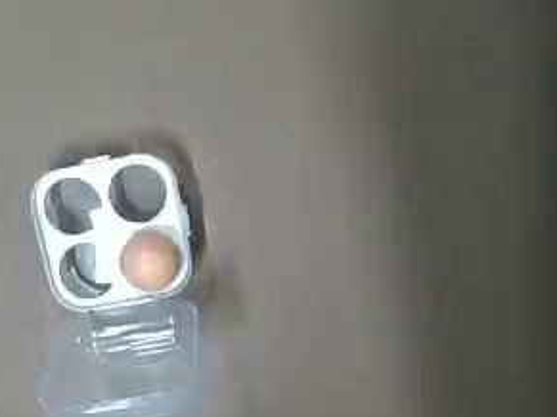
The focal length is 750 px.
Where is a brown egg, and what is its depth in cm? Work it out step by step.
Position in the image: (148, 257)
Opposite edges: (133, 285), (166, 236)
Size in pixels = √((166 − 133)² + (285 − 236)²) = 59 px
Physical size ≈ 4.0 cm
Depth = focal length × physical size ÷ size in pixels = 750 × 4.0 ÷ 59 = 50.8 cm
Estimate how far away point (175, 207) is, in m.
0.512
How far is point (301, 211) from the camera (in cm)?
53.1
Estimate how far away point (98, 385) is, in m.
0.473
